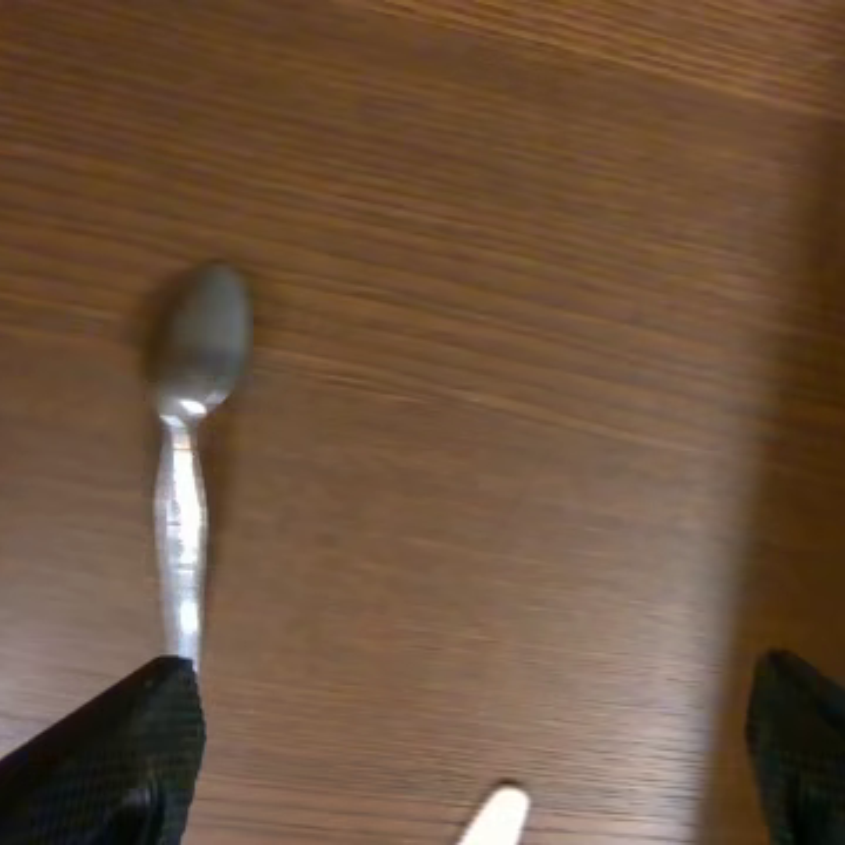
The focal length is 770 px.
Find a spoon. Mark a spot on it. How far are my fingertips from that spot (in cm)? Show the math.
Where the fingertips would meet: at (473, 694), depth ≈ 9.5 cm
Spoon: at (205, 339), depth ≈ 21.0 cm
Ahead = object depth - fingertip depth = 21.0 - 9.5 = 11.5 cm
Right of the fingertips ≈ -7.5 cm
Down from the fingertips ≈ -5.7 cm
Total distance = √(ahead² + right² + down²) = √(11.5² + (-7.5)² + (-5.7)²) = 14.9 cm
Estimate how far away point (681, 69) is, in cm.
21.1
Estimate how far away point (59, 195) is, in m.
0.211
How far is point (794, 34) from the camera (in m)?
0.210
